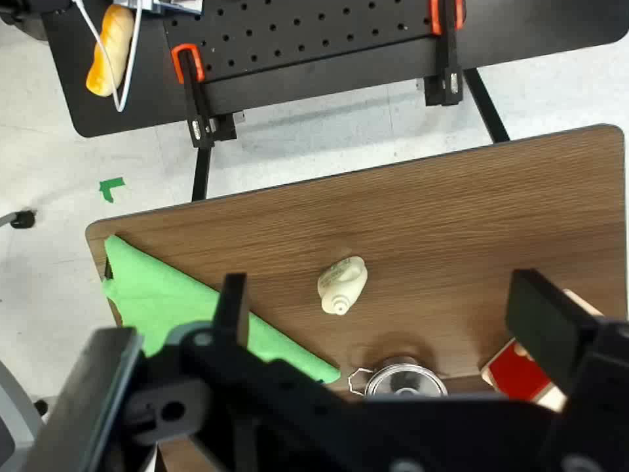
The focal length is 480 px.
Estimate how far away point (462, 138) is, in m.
1.222
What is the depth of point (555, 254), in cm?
55.1
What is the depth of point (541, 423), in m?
0.087
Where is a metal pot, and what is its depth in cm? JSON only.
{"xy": [402, 379], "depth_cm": 59.1}
